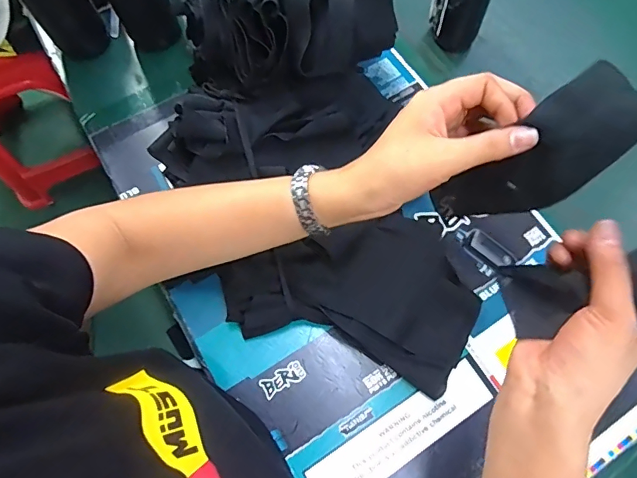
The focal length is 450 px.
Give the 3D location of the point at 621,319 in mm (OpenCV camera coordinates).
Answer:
(180, 47, 268)

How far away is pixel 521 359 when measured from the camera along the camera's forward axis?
11.90 inches

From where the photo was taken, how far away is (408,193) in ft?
1.053

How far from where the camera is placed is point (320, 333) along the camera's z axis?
0.446 meters

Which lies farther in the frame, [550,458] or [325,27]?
[325,27]

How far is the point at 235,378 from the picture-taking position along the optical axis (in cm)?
43.1

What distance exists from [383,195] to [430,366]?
187 mm

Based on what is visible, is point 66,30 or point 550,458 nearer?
point 550,458

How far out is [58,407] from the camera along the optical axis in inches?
8.42

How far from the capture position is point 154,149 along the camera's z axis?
45.6 cm

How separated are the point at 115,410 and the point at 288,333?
227 mm

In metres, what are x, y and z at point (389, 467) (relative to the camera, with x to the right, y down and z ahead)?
(0.062, 0.200, 0.403)

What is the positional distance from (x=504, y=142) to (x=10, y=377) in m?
0.304

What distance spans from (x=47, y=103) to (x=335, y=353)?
52.39 inches

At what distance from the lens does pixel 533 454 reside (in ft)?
0.923

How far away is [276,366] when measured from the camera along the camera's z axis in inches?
16.99

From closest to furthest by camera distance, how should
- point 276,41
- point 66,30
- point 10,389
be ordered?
point 10,389 → point 276,41 → point 66,30

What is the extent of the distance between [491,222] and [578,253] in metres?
0.177

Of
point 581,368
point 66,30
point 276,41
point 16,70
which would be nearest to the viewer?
point 581,368

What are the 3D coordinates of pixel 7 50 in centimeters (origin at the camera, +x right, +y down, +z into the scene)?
(-60.1, -36.5, 85.8)

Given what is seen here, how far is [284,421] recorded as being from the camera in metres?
0.417

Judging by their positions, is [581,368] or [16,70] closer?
[581,368]

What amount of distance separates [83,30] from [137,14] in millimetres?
67
